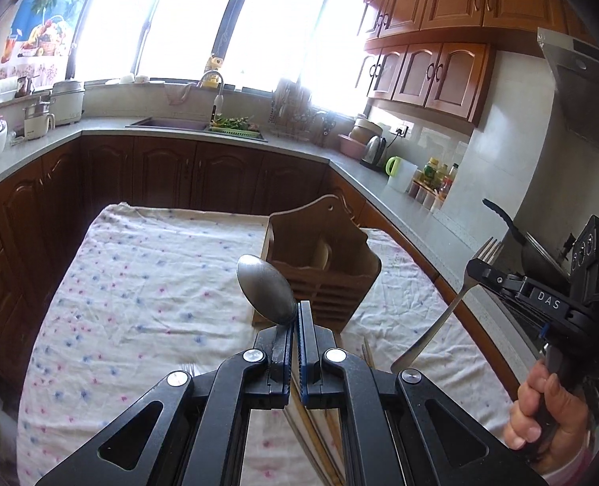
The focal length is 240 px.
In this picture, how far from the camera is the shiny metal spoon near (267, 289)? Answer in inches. ~4.1 inches
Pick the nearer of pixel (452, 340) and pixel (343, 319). pixel (343, 319)
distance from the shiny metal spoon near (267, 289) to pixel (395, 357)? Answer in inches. ~13.3 inches
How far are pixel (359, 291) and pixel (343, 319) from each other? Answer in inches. ~2.3 inches
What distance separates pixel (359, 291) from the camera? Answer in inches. ~12.4 inches
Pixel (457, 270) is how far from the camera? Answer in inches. ~22.5 inches
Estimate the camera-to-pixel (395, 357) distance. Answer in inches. ~13.5 inches
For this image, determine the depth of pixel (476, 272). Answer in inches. ~7.2 inches
